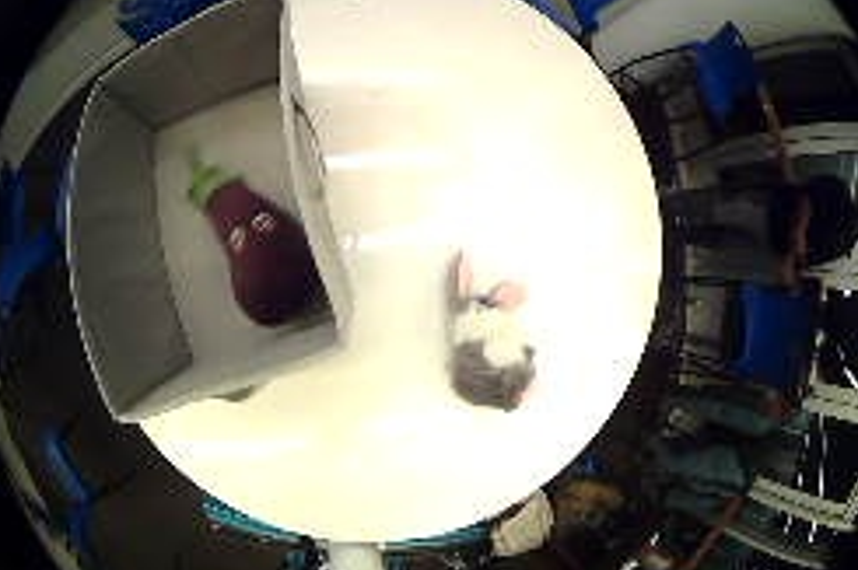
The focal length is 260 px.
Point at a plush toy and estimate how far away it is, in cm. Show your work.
Pixel: (492, 358)
Edge pixels: (454, 331), (521, 329)
Size in pixels = sqrt((521 - 454)^2 + (331 - 329)^2) = 67 px
Actual size: about 7.8 cm
Distance = focal length * actual size / size in pixels = 260 * 7.8 / 67 = 30.3 cm
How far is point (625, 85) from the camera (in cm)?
136.6
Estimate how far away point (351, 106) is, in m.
0.274
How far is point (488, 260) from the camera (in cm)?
35.1
